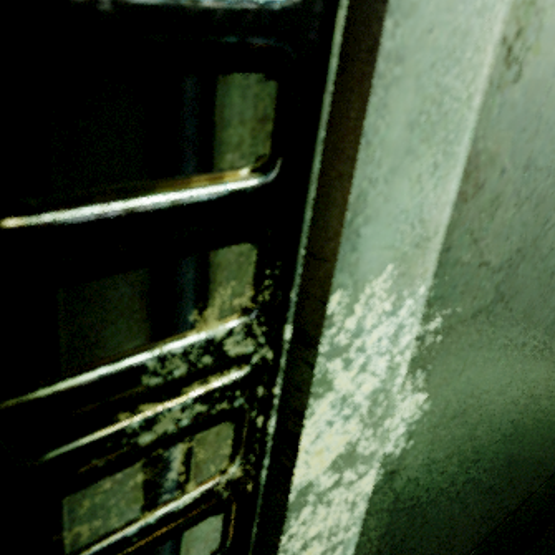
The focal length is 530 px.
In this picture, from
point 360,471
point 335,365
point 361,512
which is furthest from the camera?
point 361,512

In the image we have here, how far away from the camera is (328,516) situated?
0.66 meters

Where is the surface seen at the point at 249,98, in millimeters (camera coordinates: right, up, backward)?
(-19, 119, -338)

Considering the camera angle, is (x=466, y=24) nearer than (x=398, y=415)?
Yes

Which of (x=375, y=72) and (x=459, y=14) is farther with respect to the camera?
(x=459, y=14)

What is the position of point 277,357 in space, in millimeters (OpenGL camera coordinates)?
(-1, -70, -502)

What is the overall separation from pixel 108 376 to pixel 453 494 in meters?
0.89

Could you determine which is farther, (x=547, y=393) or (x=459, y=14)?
(x=547, y=393)

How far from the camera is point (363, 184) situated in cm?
41

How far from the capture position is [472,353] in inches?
31.8

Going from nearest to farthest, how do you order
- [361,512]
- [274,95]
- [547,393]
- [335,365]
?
1. [274,95]
2. [335,365]
3. [361,512]
4. [547,393]

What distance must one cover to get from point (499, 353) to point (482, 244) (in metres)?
0.29

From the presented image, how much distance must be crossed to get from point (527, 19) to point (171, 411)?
0.48m

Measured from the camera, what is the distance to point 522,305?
2.79ft

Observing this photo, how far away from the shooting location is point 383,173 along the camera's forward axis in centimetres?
42

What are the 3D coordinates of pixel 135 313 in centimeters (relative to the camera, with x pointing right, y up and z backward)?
(-10, -2, -37)

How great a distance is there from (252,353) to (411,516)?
0.65 m

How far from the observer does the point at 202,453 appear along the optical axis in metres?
0.50

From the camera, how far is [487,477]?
119cm

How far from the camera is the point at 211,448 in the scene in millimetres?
503

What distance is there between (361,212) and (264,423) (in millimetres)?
239

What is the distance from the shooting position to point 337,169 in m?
0.40

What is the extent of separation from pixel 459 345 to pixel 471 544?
824 mm
